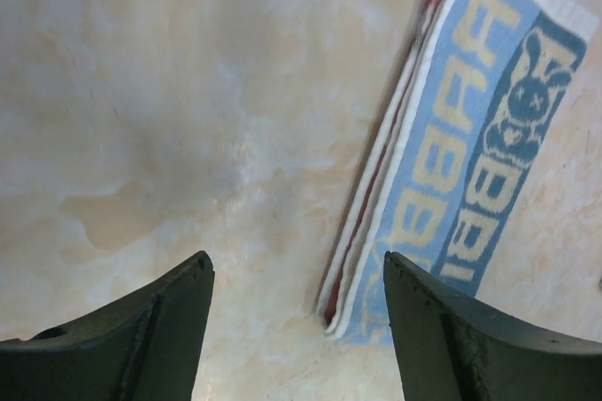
Operator: Q: how far are the fingertips from the soft printed towel located at (493, 64), in cm? Round it. Answer in JSON.
Robot: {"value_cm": 18}
